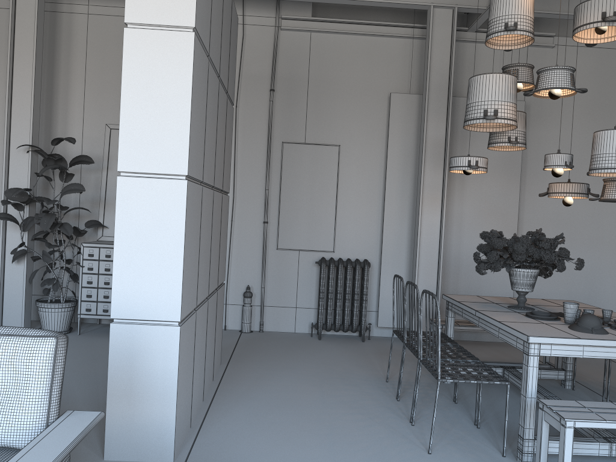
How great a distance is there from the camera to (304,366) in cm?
515

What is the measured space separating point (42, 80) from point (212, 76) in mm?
3902

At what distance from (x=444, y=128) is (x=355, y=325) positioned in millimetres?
2496

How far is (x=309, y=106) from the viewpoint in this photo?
21.6 feet

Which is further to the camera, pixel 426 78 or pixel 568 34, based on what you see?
pixel 568 34

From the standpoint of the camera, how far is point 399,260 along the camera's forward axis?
6.50 meters

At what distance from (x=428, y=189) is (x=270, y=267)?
213 centimetres

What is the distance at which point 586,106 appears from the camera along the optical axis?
6705mm

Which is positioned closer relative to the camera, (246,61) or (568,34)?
(246,61)

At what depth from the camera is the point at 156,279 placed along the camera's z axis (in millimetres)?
2978

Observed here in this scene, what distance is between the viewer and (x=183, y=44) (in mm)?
2955

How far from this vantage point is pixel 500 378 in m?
3.38

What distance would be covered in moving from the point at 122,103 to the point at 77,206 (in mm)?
4018

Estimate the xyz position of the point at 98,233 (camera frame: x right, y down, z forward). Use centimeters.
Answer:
(-251, 3, 638)

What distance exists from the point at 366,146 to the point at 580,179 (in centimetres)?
275

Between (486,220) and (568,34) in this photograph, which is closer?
(486,220)

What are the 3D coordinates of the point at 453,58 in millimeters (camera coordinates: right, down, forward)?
(1620, -1922, 5948)

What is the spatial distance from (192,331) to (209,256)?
707 mm

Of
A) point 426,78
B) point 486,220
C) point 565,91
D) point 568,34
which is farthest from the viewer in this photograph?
point 568,34

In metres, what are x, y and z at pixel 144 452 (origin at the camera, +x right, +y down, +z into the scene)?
(-0.92, 1.24, 3.00)

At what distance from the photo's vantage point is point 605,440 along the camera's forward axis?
326cm

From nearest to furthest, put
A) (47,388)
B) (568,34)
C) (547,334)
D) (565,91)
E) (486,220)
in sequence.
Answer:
(47,388) < (547,334) < (565,91) < (486,220) < (568,34)

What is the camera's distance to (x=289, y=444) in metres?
3.34
